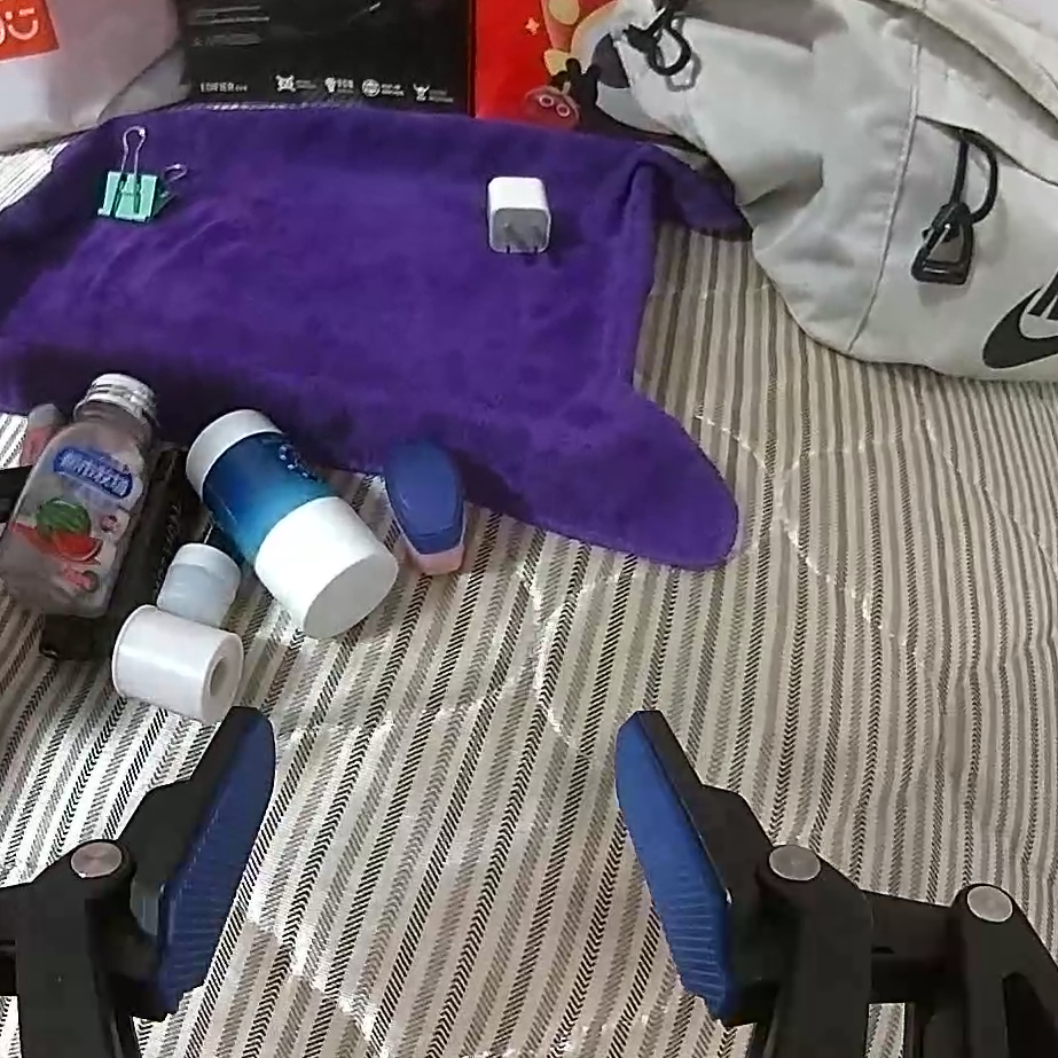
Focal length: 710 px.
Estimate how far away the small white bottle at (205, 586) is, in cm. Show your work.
True size ≈ 2.2 cm
Endpoints: (169, 571), (234, 599)
Size in the image = √((234 - 169)² + (599 - 571)²) = 71 px
Distance = focal length · true size / size in the image = 710 · 2.2 / 71 = 22.0 cm
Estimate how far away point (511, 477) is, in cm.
22.5
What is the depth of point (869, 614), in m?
0.22
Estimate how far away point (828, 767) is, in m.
0.19
